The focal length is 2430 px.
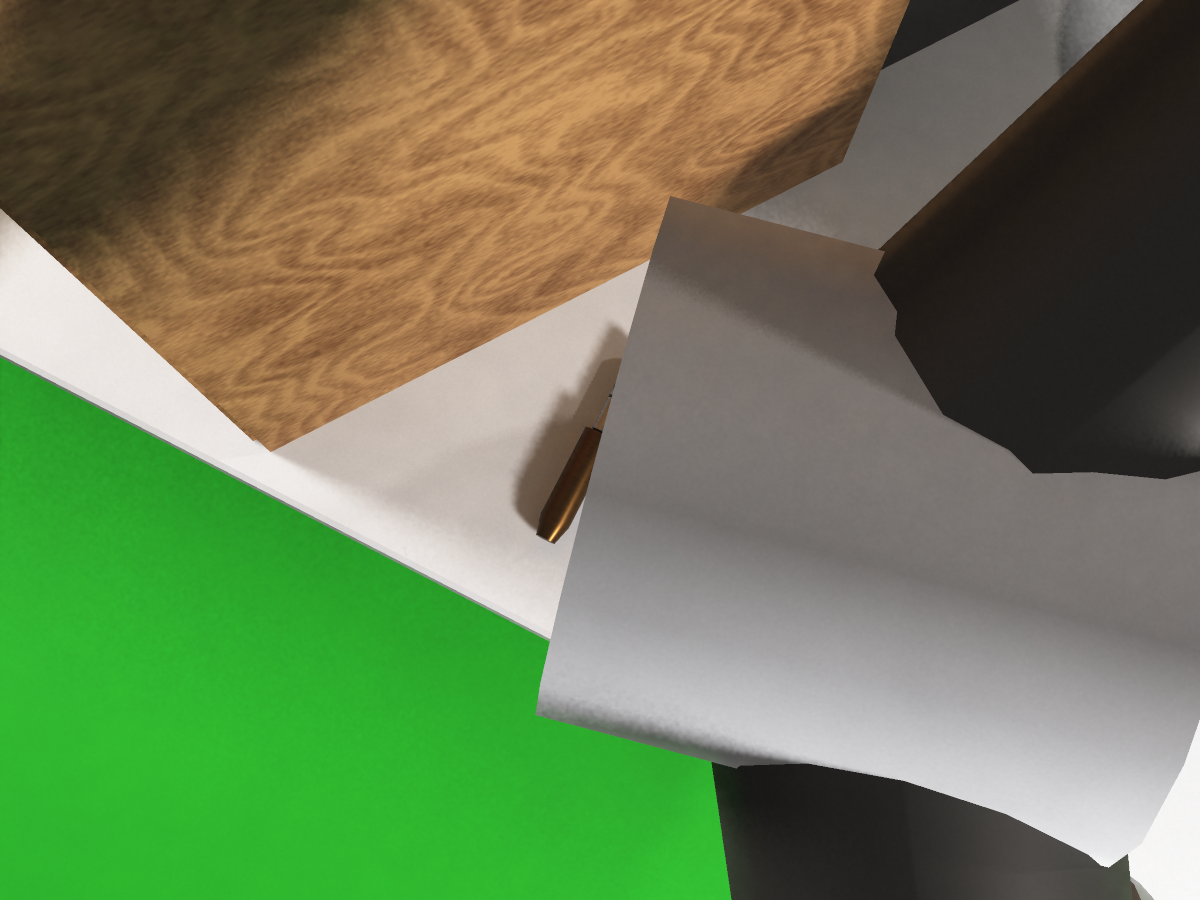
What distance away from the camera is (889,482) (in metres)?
0.351

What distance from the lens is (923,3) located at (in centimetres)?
76.1

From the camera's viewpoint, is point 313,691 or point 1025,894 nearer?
point 1025,894

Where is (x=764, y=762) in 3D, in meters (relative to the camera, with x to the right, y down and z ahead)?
(0.026, 0.049, 0.380)

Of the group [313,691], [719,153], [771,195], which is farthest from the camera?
[313,691]

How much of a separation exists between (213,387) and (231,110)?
0.228m

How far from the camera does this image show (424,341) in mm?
770

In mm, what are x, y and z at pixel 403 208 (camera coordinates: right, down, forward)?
(-48, -59, 598)

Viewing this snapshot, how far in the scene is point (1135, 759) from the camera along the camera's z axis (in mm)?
356

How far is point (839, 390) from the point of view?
354 millimetres

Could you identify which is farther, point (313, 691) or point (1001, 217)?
point (313, 691)

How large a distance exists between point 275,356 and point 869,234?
238 mm

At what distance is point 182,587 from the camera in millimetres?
1447

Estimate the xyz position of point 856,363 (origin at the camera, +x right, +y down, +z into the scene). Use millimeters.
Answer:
(38, -13, 357)

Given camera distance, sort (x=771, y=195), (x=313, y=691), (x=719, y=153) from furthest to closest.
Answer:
(x=313, y=691), (x=771, y=195), (x=719, y=153)

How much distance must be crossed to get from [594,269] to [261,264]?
228mm

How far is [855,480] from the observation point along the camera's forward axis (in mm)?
352

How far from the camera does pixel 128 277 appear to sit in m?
0.537

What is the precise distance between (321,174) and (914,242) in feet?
0.658

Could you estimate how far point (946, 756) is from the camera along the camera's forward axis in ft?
1.193

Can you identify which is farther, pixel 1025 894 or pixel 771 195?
pixel 771 195

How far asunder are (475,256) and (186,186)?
0.658 ft

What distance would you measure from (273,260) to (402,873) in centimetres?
89.3
